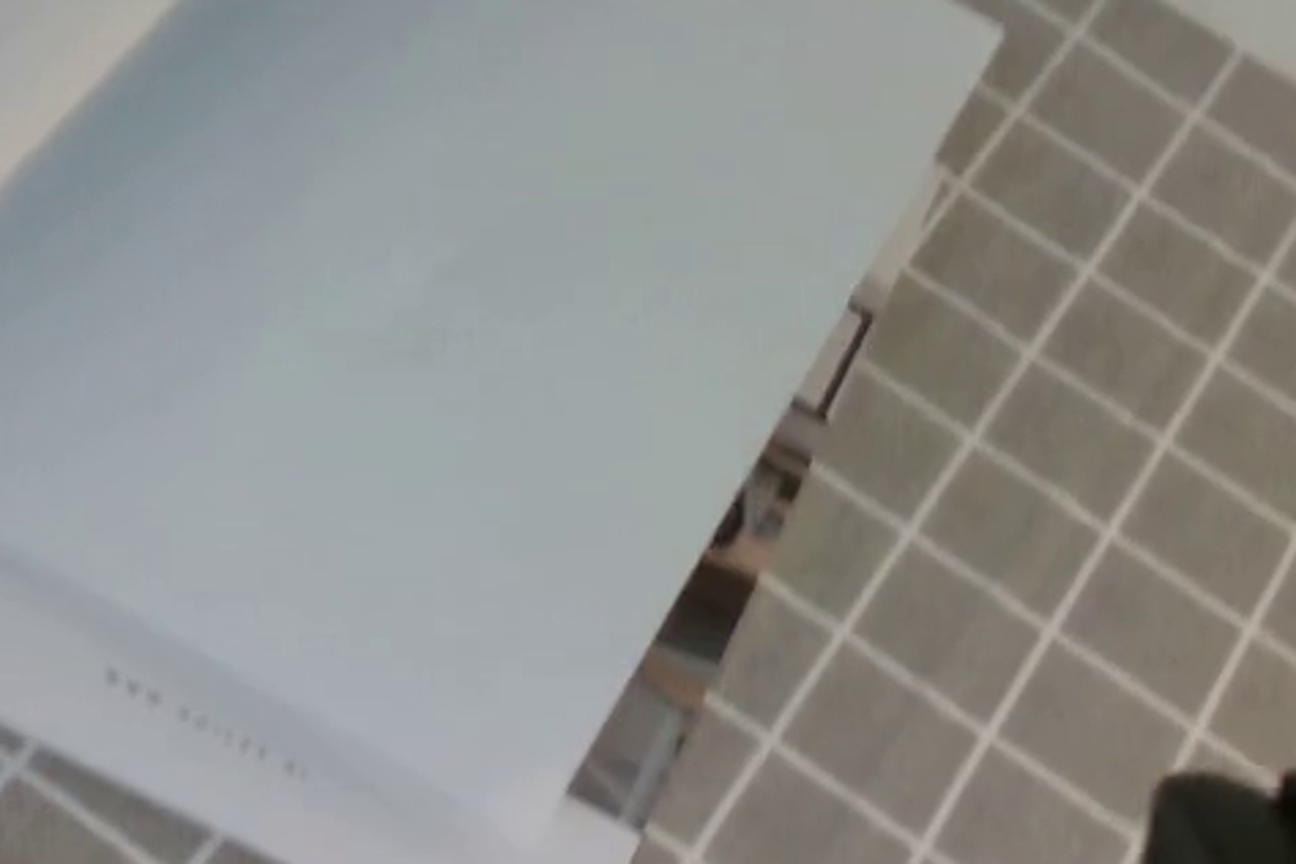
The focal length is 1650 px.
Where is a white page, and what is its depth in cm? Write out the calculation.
Pixel: (375, 348)
Edge pixels: (112, 82), (753, 454)
Apparent span = sqrt((753 - 112)^2 + (454 - 82)^2) = 741 px
Real span: about 20.1 cm
Depth = focal length * real span / apparent span = 1650 * 20.1 / 741 = 44.8 cm
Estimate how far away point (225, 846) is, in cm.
39.0
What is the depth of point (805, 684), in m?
0.440
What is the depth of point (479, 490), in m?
0.406
